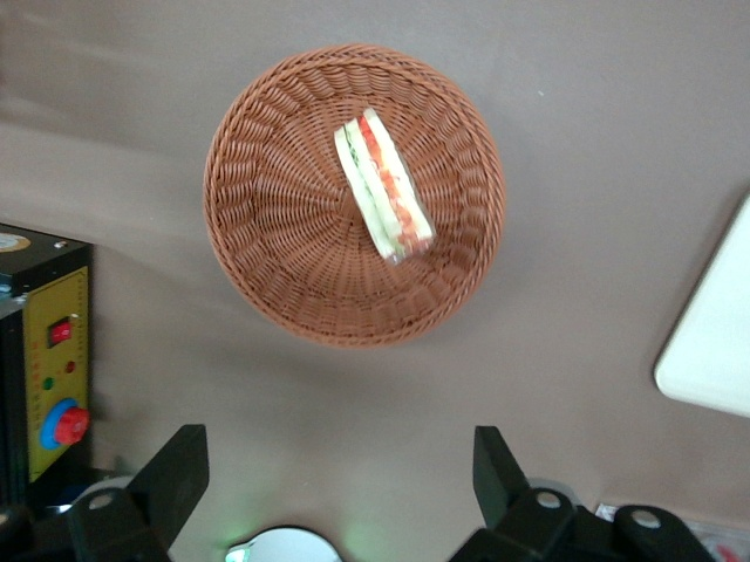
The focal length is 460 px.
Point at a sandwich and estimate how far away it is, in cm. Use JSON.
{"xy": [383, 183], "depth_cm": 39.3}
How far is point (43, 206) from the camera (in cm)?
50.7
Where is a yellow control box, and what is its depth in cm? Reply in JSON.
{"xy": [53, 376], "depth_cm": 49.1}
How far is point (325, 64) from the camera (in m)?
0.400
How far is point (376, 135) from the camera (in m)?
0.412
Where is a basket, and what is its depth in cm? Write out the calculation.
Location: (271, 211)
Edge pixels: (204, 196), (504, 196)
Apparent span = 504 - 204 = 300 px
Real span ≈ 29.0 cm
Depth = focal length × real span / apparent span = 460 × 29.0 / 300 = 44.5 cm
